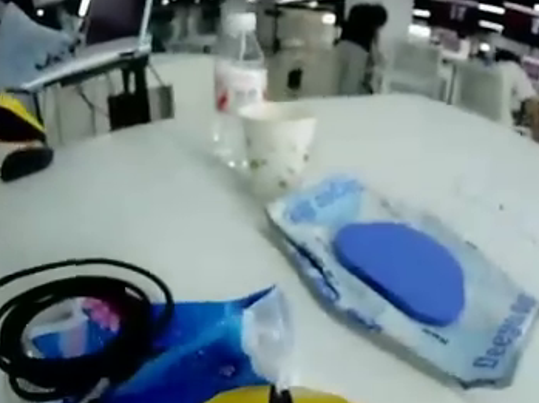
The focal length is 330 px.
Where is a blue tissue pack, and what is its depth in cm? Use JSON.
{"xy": [377, 258], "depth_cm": 22.1}
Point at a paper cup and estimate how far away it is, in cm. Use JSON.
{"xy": [278, 130], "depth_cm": 26.4}
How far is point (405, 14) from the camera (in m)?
3.611
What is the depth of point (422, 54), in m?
2.225
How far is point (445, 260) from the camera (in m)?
0.218
